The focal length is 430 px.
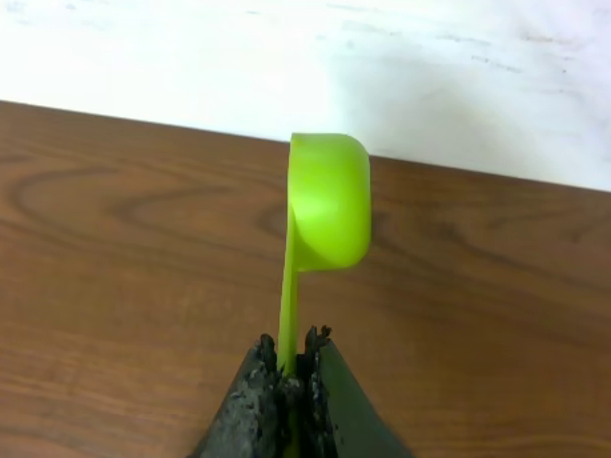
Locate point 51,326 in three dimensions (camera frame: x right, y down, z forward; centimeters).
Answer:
(-20.6, 7.9, 33.7)

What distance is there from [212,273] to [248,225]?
5.6 centimetres

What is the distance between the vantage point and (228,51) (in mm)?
354

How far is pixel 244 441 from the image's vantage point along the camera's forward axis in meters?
0.061

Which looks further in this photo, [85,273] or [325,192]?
[85,273]

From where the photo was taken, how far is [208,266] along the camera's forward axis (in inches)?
14.64

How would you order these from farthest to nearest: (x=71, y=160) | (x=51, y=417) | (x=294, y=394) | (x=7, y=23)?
1. (x=71, y=160)
2. (x=7, y=23)
3. (x=51, y=417)
4. (x=294, y=394)

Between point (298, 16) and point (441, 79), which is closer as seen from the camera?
point (298, 16)

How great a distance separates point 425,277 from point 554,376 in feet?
0.400

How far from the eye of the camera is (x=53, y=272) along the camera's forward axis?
35.9cm

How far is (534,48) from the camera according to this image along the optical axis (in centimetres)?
32.4

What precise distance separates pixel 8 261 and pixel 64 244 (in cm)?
4.8

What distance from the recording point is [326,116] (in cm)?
40.5

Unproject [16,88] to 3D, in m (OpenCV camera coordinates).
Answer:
(-0.300, -0.146, 0.426)

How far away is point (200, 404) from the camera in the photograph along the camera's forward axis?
12.60 inches

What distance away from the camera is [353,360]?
0.344m

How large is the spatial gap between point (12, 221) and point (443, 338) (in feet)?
1.289

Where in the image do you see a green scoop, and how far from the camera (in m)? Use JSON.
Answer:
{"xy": [326, 201], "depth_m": 0.111}
